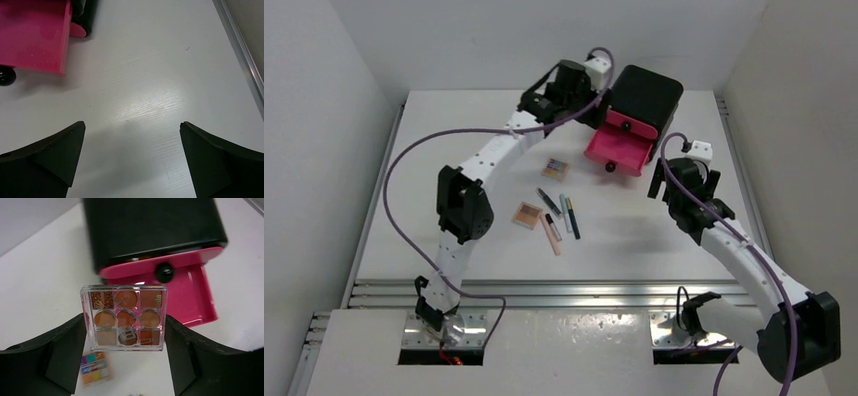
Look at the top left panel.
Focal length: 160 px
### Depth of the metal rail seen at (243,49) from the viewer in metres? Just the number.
0.345

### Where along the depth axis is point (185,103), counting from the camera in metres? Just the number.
0.313

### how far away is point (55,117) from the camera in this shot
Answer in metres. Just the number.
0.299

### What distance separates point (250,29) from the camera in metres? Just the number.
0.348

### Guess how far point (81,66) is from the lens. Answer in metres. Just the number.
0.315

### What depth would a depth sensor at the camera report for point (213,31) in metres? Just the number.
0.338

